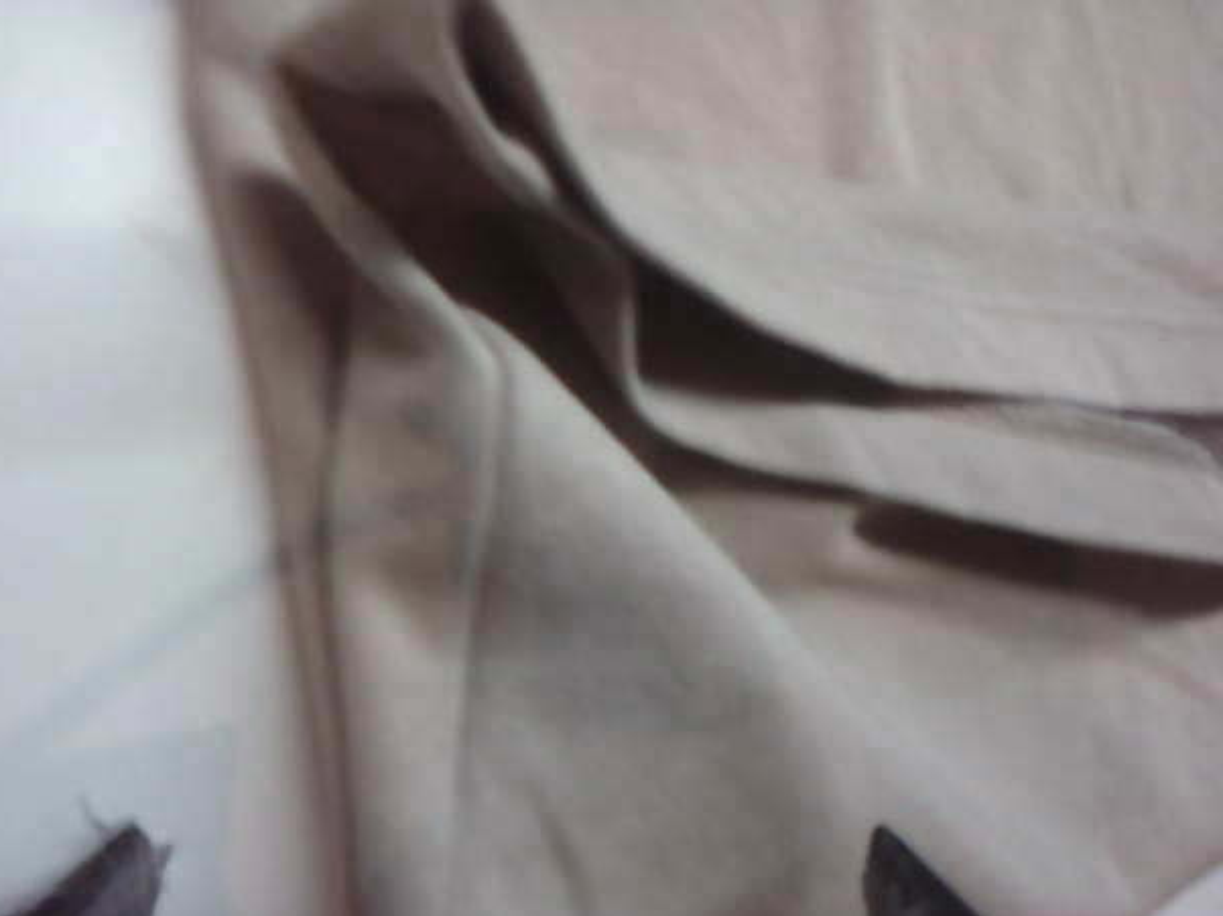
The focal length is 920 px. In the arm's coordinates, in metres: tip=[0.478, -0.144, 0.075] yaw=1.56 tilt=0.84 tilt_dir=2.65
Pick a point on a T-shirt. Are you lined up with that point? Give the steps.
T-shirt: pixel (592, 669)
Going straight down, the gripper lands at: (431, 829)
Gap right in the picture: about 0.020 m
Gap up in the picture: about 0.020 m
Picture right, in the arm's axes = (cos(yaw), sin(yaw)) = (cos(1.56), sin(1.56)) = (0.011, 1.000)
Picture up, in the arm's axes = (-sin(yaw), cos(yaw)) = (-1.000, 0.011)
Move = gap right * picture right + gap up * picture up = 0.020 * (0.011, 1.000) + 0.020 * (-1.000, 0.011) = (-0.020, 0.020) m
Target = tip + move = (0.478, -0.144) + (-0.020, 0.020) = (0.458, -0.124) m
Distance to move = sqrt((-0.020)^2 + 0.020^2) = 0.028 m
Lined up (within 0.02 m)? 0.028 >= 0.02, so no
